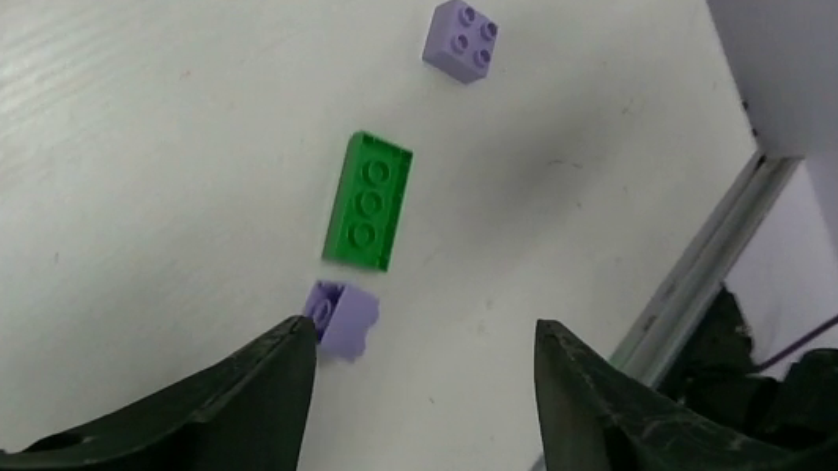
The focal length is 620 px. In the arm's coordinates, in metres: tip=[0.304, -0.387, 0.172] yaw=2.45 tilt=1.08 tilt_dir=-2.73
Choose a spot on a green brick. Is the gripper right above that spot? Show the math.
Green brick: pixel (374, 174)
Where the gripper would land: (209, 307)
Offset right in the picture ≈ 0.077 m
Offset up in the picture ≈ 0.065 m
Picture right, in the arm's axes = (cos(yaw), sin(yaw)) = (cos(2.45), sin(2.45)) = (-0.770, 0.638)
Picture up, in the arm's axes = (-sin(yaw), cos(yaw)) = (-0.638, -0.770)
Move = offset right · picture right + offset up · picture up = 0.077 · (-0.770, 0.638) + 0.065 · (-0.638, -0.770) = (-0.101, -0.001) m
New position = tip + move = (0.304, -0.387) + (-0.101, -0.001) = (0.203, -0.388) m
Distance to move = √((-0.101)² + (-0.001)²) = 0.101 m
Lined up (within 0.02 m)? 0.101 ≥ 0.02, so no
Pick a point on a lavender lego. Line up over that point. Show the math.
Lavender lego: pixel (462, 35)
Where the gripper would land: (209, 307)
Offset right in the picture ≈ 0.118 m
Offset up in the picture ≈ 0.139 m
Picture right, in the arm's axes = (cos(yaw), sin(yaw)) = (cos(2.45), sin(2.45)) = (-0.770, 0.638)
Picture up, in the arm's axes = (-sin(yaw), cos(yaw)) = (-0.638, -0.770)
Move = offset right · picture right + offset up · picture up = 0.118 · (-0.770, 0.638) + 0.139 · (-0.638, -0.770) = (-0.180, -0.032) m
New position = tip + move = (0.304, -0.387) + (-0.180, -0.032) = (0.124, -0.419) m
Distance to move = √((-0.180)² + (-0.032)²) = 0.183 m
Lined up already (within 0.02 m)? 0.183 ≥ 0.02, so no
